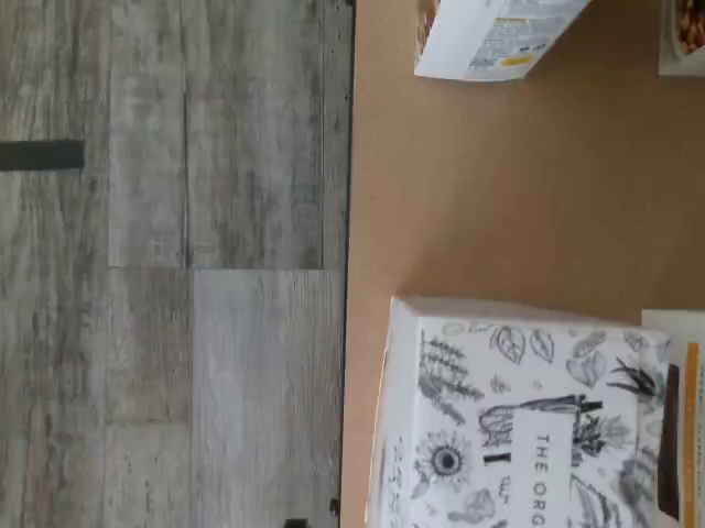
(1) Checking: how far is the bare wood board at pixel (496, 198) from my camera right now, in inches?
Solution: About 13.7 in
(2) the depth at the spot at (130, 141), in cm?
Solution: About 42.0 cm
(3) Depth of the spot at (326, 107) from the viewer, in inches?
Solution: About 16.7 in
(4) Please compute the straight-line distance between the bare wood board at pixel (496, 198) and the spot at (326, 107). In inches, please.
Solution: About 5.4 in
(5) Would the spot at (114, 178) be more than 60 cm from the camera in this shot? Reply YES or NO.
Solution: NO
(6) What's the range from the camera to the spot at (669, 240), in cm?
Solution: About 34.9 cm
